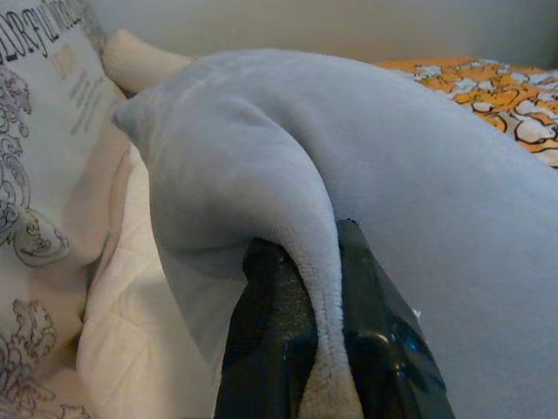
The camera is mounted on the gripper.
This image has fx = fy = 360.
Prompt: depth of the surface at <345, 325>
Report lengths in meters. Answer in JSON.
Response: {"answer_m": 0.060}

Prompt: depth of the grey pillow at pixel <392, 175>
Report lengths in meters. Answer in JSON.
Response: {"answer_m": 0.108}

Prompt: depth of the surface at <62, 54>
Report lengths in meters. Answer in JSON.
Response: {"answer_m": 0.645}

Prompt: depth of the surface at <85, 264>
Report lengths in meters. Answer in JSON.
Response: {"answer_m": 0.441}

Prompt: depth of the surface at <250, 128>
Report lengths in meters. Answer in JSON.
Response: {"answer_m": 0.108}

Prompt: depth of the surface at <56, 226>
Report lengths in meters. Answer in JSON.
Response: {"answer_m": 0.404}

